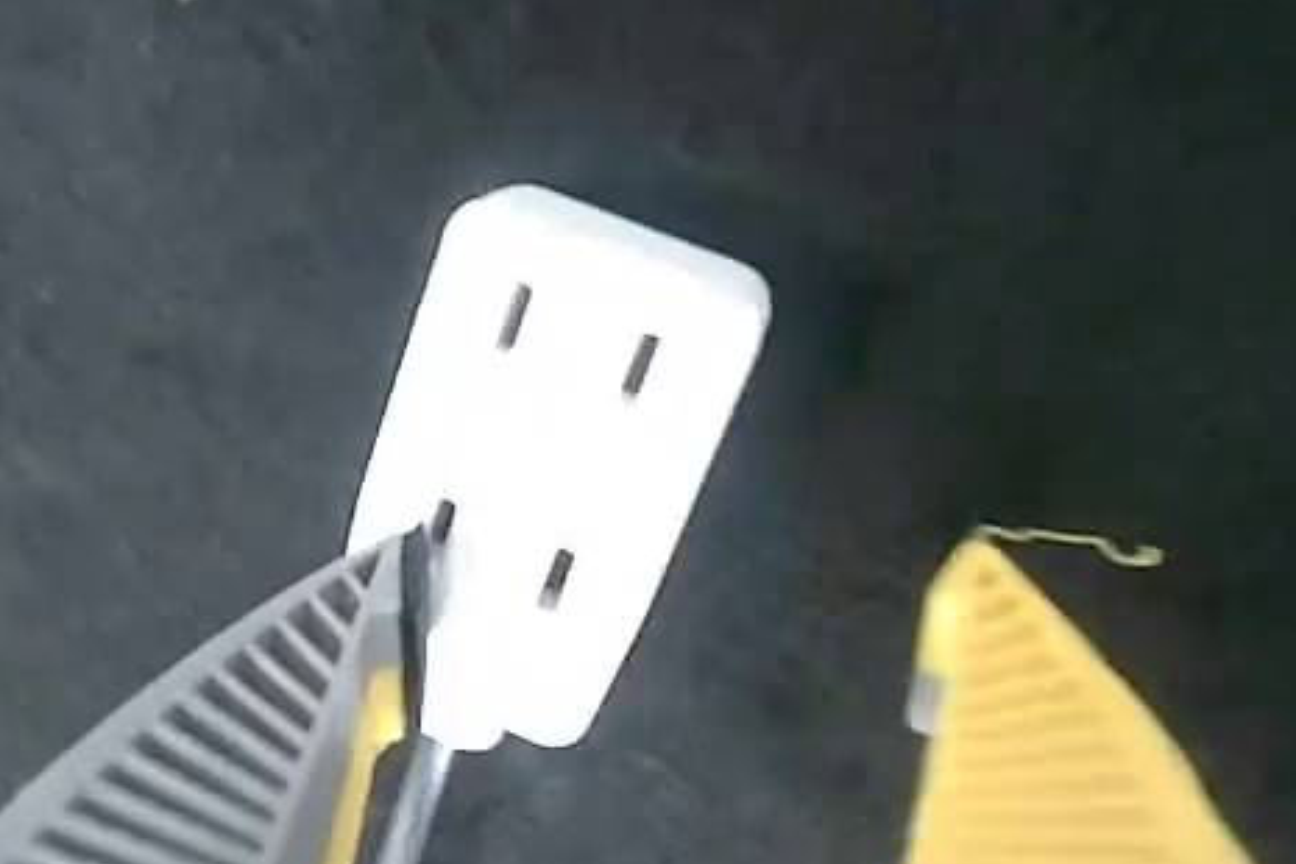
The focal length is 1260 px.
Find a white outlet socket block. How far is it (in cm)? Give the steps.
Location: (567, 436)
Edge pixels: (432, 736), (627, 220)
Span in pixels = sqrt((627 - 432)^2 + (736 - 220)^2) = 552 px
True span: about 5.5 cm
Distance = focal length * true span / span in pixels = 1260 * 5.5 / 552 = 12.6 cm
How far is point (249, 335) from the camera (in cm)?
14.5
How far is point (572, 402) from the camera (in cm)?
11.7
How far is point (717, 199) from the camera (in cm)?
13.2
